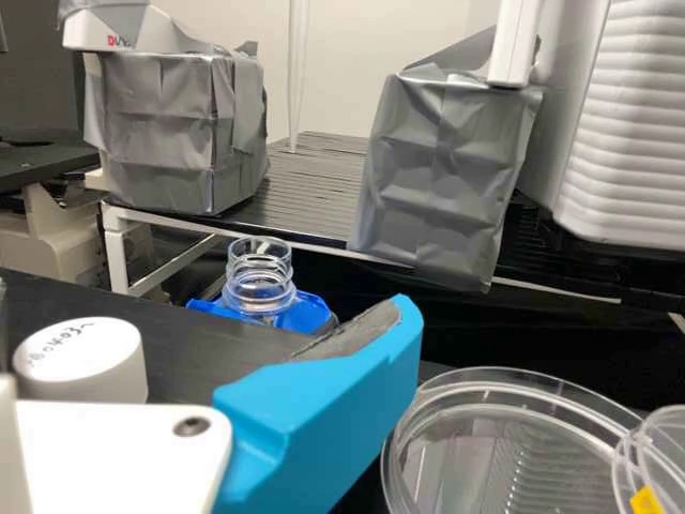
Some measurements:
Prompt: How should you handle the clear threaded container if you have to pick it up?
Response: Grip gently and keep it upright

Prompt: What's the camera depth reading for point [111, 312]? Tell me briefly.
Response: The depth is 235 millimeters.

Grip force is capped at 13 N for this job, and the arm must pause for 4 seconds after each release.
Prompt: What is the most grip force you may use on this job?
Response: You may use at most 13 N of grip force.

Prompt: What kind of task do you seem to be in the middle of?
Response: Handling lab containers

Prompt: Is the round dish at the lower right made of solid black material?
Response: No, the round dish is clear and see-through.

